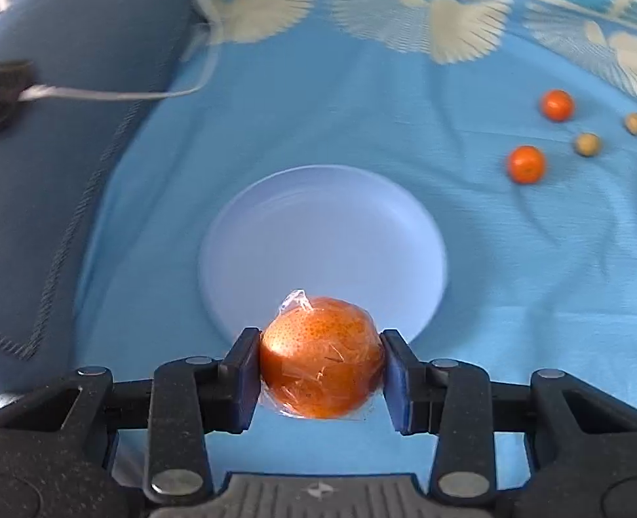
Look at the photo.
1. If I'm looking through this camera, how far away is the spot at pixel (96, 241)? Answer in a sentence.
The estimated depth of the spot at pixel (96, 241) from the camera is 0.440 metres.
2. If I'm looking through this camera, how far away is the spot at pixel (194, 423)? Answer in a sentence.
The estimated depth of the spot at pixel (194, 423) from the camera is 0.079 metres.
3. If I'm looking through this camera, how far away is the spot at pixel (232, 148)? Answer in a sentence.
The estimated depth of the spot at pixel (232, 148) from the camera is 0.501 metres.
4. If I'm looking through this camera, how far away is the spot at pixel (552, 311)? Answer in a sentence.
The estimated depth of the spot at pixel (552, 311) from the camera is 0.388 metres.
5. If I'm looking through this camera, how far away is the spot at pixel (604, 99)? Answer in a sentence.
The estimated depth of the spot at pixel (604, 99) from the camera is 0.525 metres.
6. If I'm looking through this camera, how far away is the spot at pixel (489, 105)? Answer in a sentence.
The estimated depth of the spot at pixel (489, 105) from the camera is 0.529 metres.
